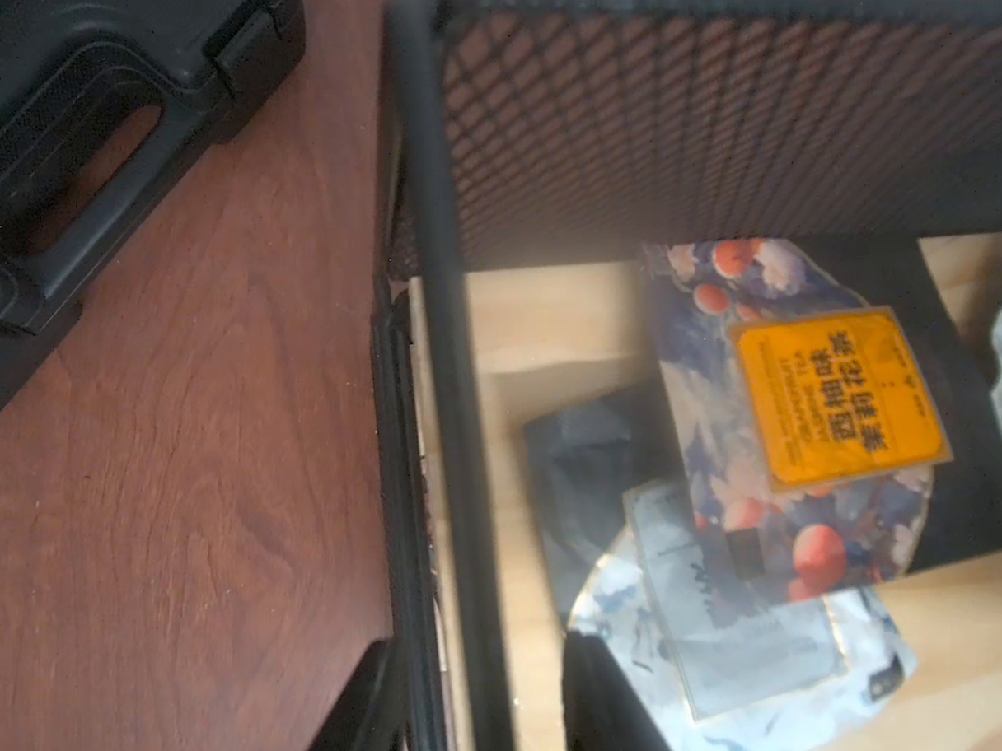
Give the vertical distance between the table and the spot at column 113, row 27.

7.1 cm

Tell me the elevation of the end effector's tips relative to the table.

20.0 cm

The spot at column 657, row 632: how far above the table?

15.8 cm

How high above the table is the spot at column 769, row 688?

16.3 cm

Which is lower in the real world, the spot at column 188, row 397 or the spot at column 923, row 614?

the spot at column 188, row 397

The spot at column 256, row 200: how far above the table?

0.0 cm

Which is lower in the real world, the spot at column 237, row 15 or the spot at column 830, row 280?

the spot at column 237, row 15

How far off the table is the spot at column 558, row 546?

15.0 cm

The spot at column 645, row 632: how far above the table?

15.7 cm

